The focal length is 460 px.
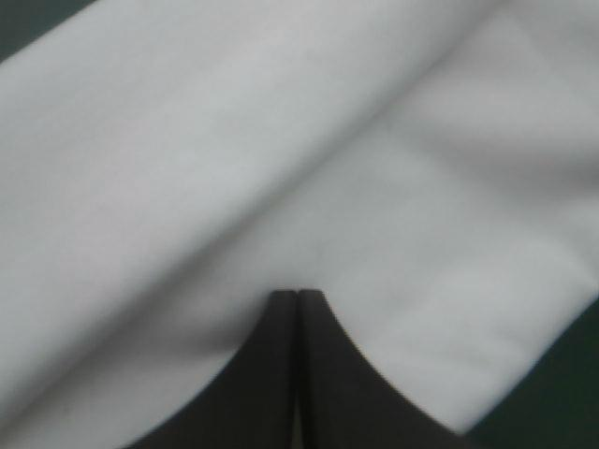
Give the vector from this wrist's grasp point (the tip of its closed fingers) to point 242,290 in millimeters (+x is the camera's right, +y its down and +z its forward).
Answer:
(-16, -8, 2)

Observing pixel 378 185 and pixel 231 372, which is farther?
pixel 378 185

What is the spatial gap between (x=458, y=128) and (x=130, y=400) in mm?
113

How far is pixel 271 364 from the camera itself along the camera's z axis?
8.1cm

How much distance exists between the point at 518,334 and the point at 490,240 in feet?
0.090

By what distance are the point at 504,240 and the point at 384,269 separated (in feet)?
0.124

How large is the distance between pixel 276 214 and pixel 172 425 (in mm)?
69

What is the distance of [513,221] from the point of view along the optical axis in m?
0.138

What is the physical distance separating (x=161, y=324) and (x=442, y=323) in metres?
0.077

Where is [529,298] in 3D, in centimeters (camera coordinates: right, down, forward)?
(6.8, 2.8, 13.5)

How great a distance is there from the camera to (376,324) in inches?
5.13

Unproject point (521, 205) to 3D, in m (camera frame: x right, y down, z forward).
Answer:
(0.067, 0.001, 0.139)

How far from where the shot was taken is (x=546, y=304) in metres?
0.135

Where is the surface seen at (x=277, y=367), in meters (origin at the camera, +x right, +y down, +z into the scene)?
(-0.003, 0.029, 0.081)

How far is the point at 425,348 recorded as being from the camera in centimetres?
13.1

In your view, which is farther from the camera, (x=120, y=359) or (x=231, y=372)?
(x=120, y=359)

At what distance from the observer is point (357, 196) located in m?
0.129

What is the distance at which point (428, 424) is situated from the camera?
0.209ft

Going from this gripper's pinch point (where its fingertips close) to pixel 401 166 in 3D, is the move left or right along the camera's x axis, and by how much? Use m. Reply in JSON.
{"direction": "right", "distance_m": 0.029}

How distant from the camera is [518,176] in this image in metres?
0.136

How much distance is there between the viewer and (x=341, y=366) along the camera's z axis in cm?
8.1

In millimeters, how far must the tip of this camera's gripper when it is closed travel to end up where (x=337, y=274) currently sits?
17

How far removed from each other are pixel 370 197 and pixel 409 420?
7.3 centimetres
